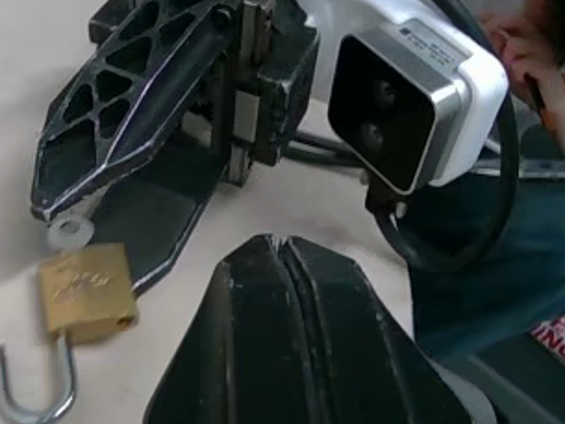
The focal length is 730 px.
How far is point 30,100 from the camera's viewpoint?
9.99 inches

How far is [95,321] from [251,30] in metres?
0.091

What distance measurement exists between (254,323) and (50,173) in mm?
114

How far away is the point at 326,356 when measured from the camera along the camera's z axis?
0.228ft

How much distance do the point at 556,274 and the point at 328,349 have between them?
96.5cm

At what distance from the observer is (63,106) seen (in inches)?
7.11

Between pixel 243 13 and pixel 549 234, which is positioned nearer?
pixel 243 13

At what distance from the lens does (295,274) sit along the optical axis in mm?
82

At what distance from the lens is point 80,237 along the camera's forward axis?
8.05 inches

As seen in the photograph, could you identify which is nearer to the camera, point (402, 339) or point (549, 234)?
point (402, 339)

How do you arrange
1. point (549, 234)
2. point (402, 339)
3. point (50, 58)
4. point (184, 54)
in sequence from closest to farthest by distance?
point (402, 339) < point (184, 54) < point (50, 58) < point (549, 234)

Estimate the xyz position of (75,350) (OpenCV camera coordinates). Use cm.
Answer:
(-5.7, 3.9, 19.8)

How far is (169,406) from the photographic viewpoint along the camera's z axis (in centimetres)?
6.7

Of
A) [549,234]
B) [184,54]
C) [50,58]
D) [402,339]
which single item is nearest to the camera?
[402,339]

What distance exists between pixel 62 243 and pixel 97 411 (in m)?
0.048

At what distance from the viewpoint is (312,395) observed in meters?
0.066

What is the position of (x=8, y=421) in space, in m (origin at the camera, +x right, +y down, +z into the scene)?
(-0.067, 0.052, 0.174)

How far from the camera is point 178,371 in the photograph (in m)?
0.071

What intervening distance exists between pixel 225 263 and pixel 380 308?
1.9 cm

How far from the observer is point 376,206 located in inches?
10.60

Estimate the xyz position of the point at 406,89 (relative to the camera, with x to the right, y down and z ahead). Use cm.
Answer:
(3.4, -3.4, 20.9)

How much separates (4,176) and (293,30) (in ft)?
0.329
